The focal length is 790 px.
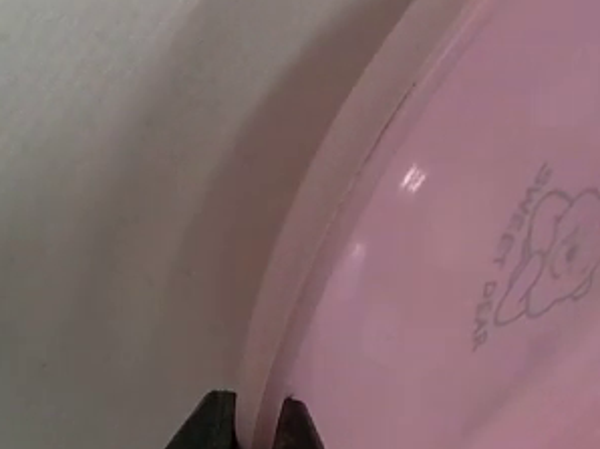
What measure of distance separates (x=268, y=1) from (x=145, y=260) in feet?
0.20

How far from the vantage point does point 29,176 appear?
16.1 cm

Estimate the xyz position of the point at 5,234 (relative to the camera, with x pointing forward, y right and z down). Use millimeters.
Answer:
(162, -60, 2)

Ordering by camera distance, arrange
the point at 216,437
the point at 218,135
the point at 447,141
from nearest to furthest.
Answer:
the point at 216,437
the point at 447,141
the point at 218,135

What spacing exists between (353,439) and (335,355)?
0.03m

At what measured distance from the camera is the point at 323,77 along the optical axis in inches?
7.19

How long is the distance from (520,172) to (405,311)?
0.04 meters

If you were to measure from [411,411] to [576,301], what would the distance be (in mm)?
53

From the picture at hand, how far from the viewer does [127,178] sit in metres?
0.17

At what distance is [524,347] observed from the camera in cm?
19.4

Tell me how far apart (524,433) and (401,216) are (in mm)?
92

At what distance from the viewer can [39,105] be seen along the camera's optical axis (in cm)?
15.9

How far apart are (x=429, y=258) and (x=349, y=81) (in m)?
0.05

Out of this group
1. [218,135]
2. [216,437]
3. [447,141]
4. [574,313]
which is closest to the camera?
[216,437]

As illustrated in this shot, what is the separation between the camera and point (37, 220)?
16.4 cm

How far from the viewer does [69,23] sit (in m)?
0.16

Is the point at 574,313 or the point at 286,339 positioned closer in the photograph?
the point at 286,339

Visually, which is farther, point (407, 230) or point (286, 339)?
point (407, 230)

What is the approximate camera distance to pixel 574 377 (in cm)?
21.1

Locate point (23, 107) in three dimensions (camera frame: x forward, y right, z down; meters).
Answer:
(0.158, -0.054, -0.023)

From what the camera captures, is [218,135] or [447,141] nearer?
[447,141]

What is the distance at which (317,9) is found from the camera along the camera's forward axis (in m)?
0.18

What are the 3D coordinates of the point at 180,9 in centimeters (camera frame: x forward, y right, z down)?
(16.6, -2.4, -4.3)
